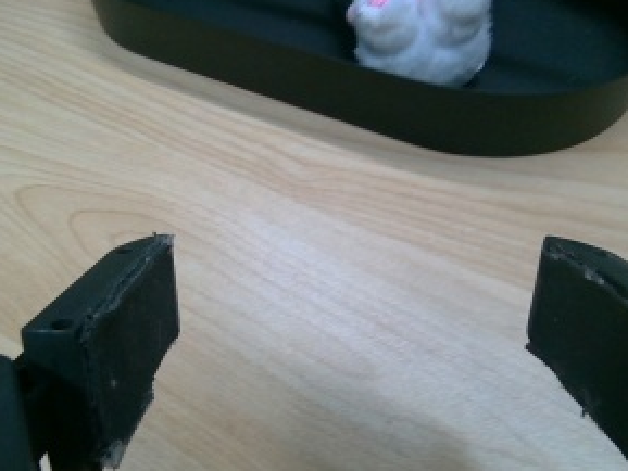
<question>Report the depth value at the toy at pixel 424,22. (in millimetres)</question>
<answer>About 172 mm.</answer>
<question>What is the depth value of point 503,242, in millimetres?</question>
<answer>About 161 mm.</answer>
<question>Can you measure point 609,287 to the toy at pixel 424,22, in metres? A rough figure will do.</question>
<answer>About 0.13 m.</answer>
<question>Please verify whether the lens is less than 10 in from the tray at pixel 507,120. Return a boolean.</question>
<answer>True</answer>
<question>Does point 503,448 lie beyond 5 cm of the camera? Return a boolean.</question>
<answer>True</answer>
